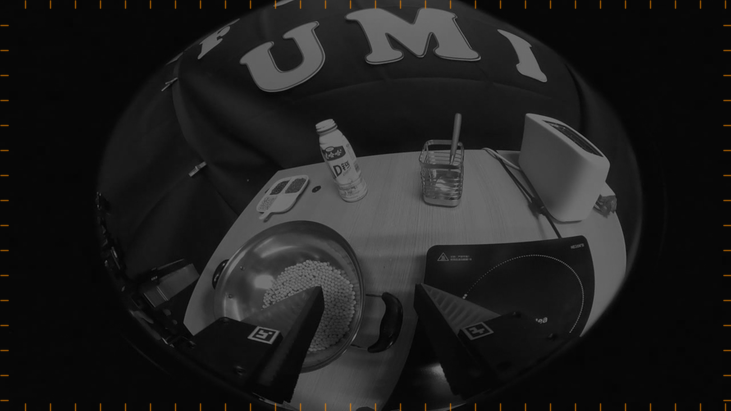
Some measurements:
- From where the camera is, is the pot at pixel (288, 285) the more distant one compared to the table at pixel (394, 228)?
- No.
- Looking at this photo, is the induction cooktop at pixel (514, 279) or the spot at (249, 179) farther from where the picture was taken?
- The spot at (249, 179).
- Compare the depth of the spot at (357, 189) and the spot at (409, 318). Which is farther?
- The spot at (357, 189).
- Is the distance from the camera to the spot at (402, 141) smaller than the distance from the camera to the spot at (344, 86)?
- No.
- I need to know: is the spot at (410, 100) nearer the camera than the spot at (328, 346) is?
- No.
